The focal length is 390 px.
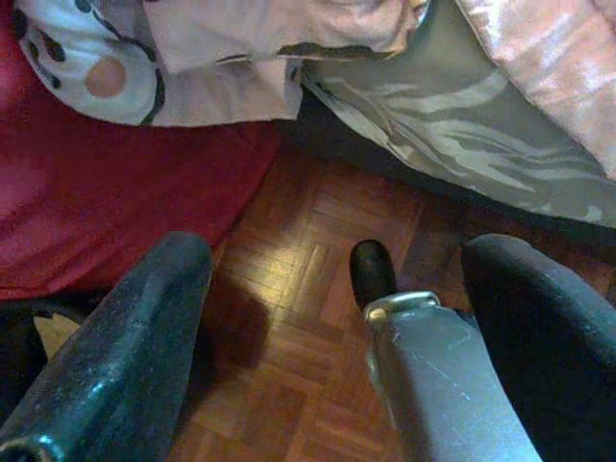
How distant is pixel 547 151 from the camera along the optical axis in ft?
0.97

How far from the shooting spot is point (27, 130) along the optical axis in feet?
0.94

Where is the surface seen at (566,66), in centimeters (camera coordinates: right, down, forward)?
(15.5, -9.8, 23.0)

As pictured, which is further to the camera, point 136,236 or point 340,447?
point 340,447

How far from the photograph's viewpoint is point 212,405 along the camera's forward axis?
0.68m

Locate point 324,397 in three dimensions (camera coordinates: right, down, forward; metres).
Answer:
(0.027, 0.287, 0.657)

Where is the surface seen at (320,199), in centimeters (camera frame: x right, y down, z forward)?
(2.1, -5.1, 67.1)

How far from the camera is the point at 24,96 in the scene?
27.5cm

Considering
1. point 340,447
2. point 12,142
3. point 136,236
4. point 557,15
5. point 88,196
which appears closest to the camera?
point 557,15

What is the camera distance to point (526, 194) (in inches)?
14.46

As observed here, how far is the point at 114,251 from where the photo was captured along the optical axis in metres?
0.43

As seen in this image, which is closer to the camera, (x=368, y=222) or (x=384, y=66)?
(x=384, y=66)

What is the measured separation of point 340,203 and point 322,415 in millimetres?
363

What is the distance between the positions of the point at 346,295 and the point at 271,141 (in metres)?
0.28

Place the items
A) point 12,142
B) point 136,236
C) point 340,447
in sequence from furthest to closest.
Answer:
point 340,447
point 136,236
point 12,142

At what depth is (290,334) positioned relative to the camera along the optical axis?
0.67 metres

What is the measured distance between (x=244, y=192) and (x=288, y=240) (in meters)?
0.12

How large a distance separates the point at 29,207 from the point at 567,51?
15.97 inches

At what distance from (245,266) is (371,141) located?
1.140 ft

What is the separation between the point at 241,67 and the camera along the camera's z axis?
283 mm

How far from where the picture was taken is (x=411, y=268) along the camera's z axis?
64.8 centimetres

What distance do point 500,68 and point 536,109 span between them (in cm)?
4.5

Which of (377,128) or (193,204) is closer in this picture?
(377,128)
